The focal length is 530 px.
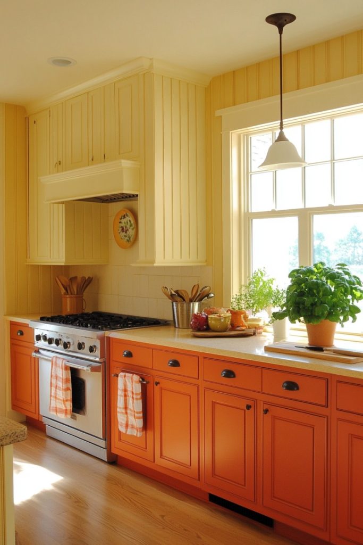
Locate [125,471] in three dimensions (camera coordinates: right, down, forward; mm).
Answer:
(-370, 1304, 3504)

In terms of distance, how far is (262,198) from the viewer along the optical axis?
3.62 m

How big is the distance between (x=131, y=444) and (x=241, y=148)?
212cm

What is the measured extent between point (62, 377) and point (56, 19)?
2286mm

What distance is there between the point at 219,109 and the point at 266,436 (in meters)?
2.23

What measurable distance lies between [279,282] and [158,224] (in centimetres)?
89

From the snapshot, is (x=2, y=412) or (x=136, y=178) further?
(x=2, y=412)

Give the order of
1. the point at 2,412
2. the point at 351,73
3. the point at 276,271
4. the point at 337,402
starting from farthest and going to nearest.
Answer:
1. the point at 2,412
2. the point at 276,271
3. the point at 351,73
4. the point at 337,402

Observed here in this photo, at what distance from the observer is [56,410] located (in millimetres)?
3820

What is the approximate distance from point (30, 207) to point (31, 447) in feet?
6.61

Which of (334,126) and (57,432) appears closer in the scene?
(334,126)

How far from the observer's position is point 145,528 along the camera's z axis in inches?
109

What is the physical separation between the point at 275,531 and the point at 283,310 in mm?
1149

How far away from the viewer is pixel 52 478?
11.1 ft

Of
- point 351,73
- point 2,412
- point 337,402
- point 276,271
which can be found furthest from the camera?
point 2,412

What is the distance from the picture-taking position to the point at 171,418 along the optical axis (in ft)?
10.3

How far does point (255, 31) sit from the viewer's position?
3041 mm

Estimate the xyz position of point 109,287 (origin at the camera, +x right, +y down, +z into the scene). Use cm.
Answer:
(-62, 13, 457)

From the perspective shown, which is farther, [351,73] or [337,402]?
[351,73]

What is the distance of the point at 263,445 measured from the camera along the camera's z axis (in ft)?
8.77

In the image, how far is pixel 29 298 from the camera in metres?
4.73

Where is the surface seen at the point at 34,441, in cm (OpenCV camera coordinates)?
(-112, 129, 407)

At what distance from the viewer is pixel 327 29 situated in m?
2.98
